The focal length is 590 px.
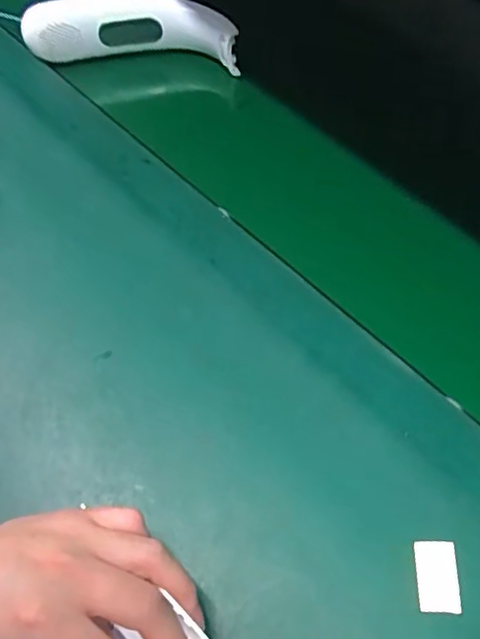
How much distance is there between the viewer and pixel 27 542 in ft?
0.909

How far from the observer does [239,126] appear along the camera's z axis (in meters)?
0.638

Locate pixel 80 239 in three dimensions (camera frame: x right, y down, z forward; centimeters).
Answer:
(-13.0, -6.2, 51.2)

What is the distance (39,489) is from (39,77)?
1.384 ft

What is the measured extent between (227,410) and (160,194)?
0.676 ft

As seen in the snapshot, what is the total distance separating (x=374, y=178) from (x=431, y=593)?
1.162 feet

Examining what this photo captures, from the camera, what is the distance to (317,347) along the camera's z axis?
41.5cm

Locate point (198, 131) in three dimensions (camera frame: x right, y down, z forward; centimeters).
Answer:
(-4.2, -19.2, 66.1)

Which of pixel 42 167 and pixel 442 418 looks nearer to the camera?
pixel 442 418

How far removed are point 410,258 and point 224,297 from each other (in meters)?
0.176

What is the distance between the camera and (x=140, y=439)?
40.2 centimetres

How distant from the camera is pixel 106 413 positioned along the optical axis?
0.415 meters

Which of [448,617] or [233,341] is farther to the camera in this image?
[233,341]

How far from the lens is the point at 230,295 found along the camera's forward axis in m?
0.457

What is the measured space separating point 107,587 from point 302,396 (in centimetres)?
18.7

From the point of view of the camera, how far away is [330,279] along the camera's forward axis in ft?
1.898

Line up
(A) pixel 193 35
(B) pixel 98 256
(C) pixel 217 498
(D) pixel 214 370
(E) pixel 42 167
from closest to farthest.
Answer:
(C) pixel 217 498 → (D) pixel 214 370 → (B) pixel 98 256 → (E) pixel 42 167 → (A) pixel 193 35

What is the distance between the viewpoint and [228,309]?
451mm

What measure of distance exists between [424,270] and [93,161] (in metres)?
0.304

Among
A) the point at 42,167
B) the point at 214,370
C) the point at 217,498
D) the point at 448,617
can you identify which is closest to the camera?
the point at 448,617

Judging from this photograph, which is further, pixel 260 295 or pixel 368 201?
pixel 368 201

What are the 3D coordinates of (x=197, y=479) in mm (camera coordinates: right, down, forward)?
(-28, 106, 381)

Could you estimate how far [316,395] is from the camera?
1.317 ft
